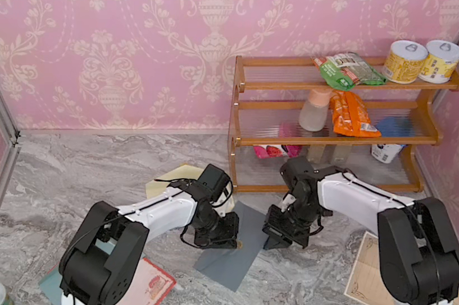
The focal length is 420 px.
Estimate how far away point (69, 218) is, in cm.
104.3
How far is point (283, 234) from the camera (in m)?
0.885
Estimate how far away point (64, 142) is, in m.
1.211
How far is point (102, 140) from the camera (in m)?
1.211
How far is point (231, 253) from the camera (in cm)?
97.5
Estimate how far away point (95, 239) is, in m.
0.591
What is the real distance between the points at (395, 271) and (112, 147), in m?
0.830
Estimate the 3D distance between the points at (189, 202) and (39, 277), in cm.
44.3
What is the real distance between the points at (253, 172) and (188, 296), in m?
0.392
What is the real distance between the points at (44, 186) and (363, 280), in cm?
82.1
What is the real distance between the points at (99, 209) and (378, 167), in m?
0.856
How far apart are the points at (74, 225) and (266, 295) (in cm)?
48.8
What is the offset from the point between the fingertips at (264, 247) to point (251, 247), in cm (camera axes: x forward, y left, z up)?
1.5, 2.8, -0.3
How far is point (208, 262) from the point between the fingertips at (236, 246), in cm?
7.8
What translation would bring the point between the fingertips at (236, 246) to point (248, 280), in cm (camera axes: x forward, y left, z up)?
-4.6, -2.3, -6.6
